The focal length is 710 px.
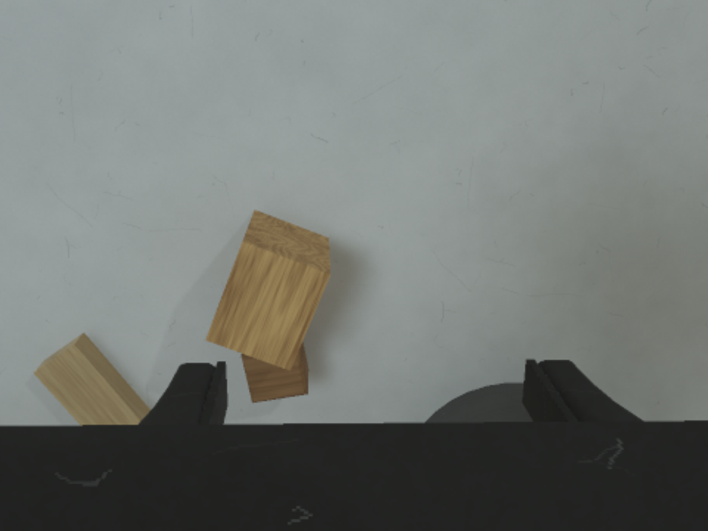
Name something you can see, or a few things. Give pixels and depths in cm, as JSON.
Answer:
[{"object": "block", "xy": [272, 291], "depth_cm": 28.4}]

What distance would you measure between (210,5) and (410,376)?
7.86 inches

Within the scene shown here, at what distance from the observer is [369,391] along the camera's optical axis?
362 mm

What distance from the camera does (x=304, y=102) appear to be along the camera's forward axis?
1.038 ft

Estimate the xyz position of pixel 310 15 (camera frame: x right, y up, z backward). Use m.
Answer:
(-0.019, 0.108, -0.306)

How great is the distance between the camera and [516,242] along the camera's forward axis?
34.1 cm

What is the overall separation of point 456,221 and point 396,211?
0.029 metres

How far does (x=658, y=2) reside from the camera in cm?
31.2

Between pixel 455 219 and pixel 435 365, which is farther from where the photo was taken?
pixel 435 365

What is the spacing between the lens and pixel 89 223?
1.077 feet

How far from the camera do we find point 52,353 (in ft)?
1.140

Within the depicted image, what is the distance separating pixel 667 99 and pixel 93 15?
0.836 feet

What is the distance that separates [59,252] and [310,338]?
0.128 m

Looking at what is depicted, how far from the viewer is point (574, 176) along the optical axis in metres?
0.333

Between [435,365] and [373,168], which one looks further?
[435,365]

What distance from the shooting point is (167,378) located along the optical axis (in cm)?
35.4

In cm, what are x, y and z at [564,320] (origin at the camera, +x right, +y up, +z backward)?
(10.3, -2.7, -35.4)
